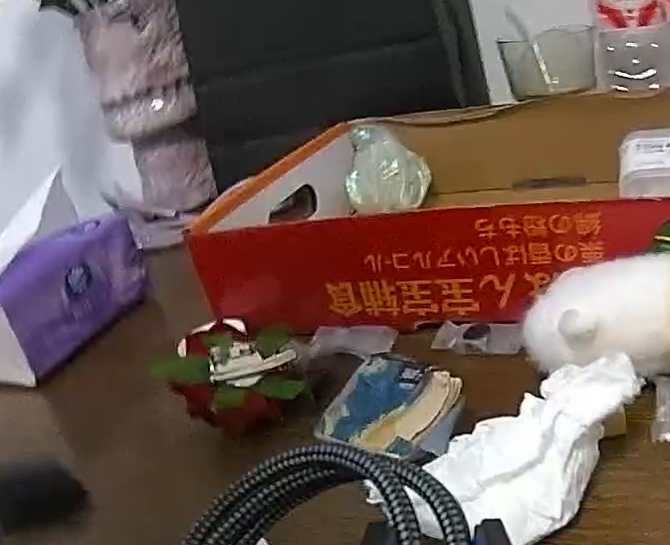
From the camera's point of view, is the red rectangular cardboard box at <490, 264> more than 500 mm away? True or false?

false

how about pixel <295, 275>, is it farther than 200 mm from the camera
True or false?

true

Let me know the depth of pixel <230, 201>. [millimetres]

462 mm

